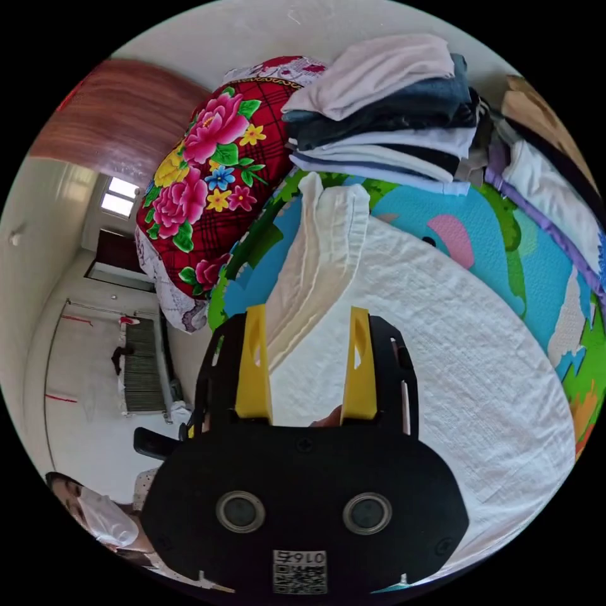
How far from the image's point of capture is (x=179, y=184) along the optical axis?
0.429 m

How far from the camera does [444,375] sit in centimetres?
16.0

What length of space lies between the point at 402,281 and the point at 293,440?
234 mm

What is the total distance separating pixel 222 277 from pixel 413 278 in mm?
518

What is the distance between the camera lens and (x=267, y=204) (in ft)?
1.522

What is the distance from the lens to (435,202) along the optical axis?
22.0cm

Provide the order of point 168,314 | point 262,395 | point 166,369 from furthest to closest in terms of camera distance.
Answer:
1. point 166,369
2. point 168,314
3. point 262,395

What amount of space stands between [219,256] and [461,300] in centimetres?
57.1

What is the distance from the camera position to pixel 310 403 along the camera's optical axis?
0.886 ft

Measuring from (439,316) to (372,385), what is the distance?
183 millimetres

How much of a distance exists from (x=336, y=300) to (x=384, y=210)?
0.624 ft

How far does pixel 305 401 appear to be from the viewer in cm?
27.7

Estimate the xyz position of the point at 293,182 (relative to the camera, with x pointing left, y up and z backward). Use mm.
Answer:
(36, 353, -422)

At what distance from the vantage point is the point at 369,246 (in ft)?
0.838

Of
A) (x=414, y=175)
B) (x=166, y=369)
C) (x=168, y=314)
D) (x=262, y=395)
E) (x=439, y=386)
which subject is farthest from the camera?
(x=166, y=369)

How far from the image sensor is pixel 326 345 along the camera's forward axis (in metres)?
0.270

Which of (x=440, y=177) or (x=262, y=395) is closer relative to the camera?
(x=262, y=395)

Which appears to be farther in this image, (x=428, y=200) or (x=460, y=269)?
(x=428, y=200)

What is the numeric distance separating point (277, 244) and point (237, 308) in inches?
7.76

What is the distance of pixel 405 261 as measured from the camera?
0.221 m

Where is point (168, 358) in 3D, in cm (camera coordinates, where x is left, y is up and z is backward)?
(255.3, -91.5, -265.0)

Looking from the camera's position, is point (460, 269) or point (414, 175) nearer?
point (460, 269)

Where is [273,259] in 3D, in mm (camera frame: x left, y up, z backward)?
(79, 121, -412)
